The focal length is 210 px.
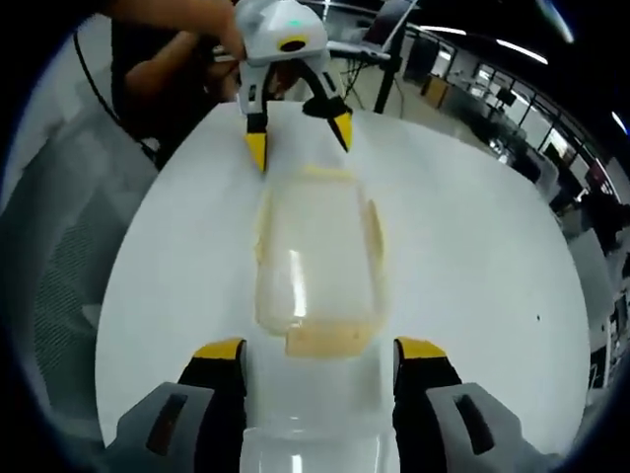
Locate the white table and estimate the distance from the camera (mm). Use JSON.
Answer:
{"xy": [472, 256], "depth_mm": 214}

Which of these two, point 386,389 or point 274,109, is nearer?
point 386,389

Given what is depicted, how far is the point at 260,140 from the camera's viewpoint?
206 mm

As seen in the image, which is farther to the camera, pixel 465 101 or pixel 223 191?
pixel 465 101

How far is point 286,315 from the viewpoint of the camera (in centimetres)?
15.5

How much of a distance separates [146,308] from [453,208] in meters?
0.39

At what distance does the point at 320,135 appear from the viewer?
315mm

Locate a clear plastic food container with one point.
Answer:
(315, 256)

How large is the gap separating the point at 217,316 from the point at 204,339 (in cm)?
2.3

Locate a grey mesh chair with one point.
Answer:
(58, 246)

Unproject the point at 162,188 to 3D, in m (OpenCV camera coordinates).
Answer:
(-0.203, -0.065, 0.218)

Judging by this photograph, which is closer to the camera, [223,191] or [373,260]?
[373,260]

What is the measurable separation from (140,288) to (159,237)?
2.34 inches

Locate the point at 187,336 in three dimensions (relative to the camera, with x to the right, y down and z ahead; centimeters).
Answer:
(-10.4, 8.0, 13.2)

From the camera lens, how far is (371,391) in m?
0.12

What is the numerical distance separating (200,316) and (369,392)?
14.8cm

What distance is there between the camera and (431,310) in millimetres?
169

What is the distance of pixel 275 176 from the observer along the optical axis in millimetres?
245

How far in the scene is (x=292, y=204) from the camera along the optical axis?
8.65 inches

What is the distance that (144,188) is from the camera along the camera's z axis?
0.706 feet
